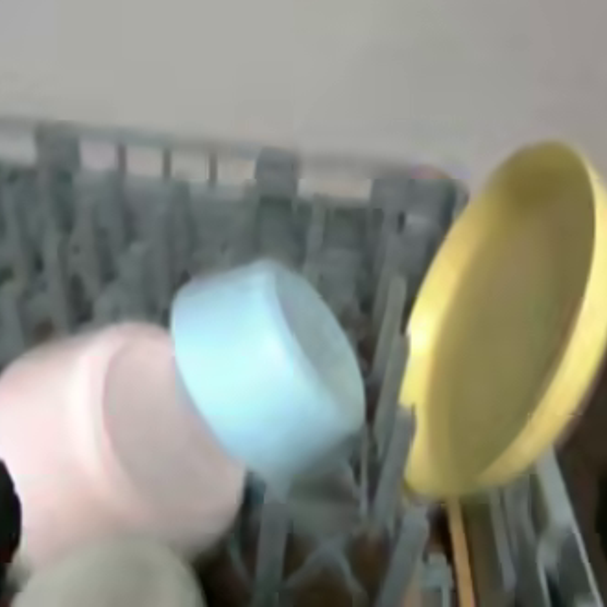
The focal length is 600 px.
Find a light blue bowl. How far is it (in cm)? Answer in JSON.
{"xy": [270, 375], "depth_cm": 25.6}
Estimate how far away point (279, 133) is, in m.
0.62
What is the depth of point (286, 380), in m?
0.26
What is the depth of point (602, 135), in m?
0.61
